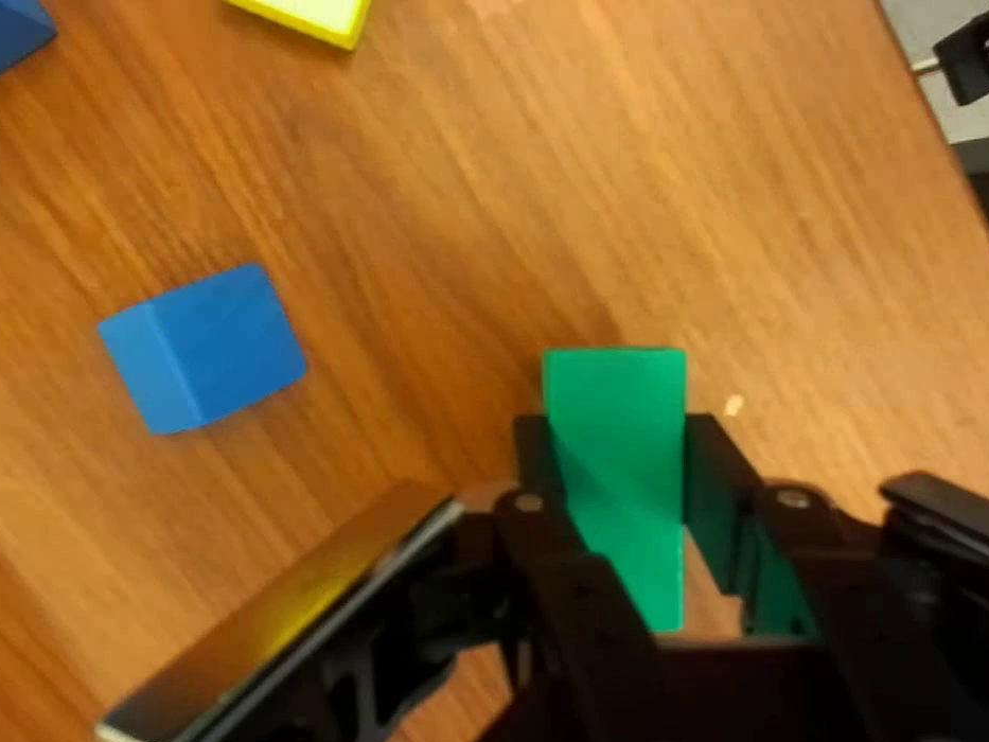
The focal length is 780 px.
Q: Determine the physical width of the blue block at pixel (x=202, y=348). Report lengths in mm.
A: About 38mm, judging by the image.
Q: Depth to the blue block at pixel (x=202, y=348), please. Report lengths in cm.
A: Maybe 16.2cm.
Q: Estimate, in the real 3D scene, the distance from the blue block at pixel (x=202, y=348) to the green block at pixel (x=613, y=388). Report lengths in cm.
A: Straight line: 8.5cm.
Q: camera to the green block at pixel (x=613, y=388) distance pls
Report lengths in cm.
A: I'd say 15.5cm.
